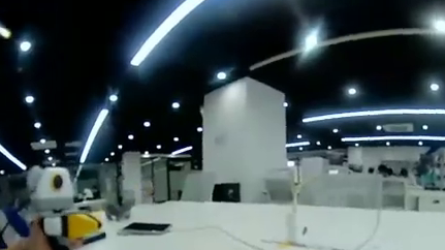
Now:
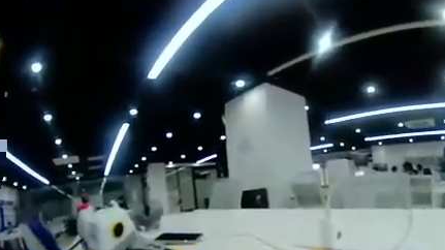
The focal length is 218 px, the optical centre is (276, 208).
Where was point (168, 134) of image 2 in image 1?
[146, 123]
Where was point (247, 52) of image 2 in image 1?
[231, 45]
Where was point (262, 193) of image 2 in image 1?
[235, 188]
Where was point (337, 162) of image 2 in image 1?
[311, 160]
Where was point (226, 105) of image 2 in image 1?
[205, 97]
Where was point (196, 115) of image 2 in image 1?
[175, 105]
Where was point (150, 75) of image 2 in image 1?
[132, 62]
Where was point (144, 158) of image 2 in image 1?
[120, 146]
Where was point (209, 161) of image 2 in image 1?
[184, 153]
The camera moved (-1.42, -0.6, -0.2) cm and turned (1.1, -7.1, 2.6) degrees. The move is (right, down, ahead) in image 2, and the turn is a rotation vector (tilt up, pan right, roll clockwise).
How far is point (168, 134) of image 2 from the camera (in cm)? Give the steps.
In image 1: (146, 123)
Lens distortion: too large to triangulate
Depth by eye: about 451.1 cm
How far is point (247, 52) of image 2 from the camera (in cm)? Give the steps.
In image 1: (231, 45)
Lens distortion: too large to triangulate
Depth by eye: about 237.0 cm
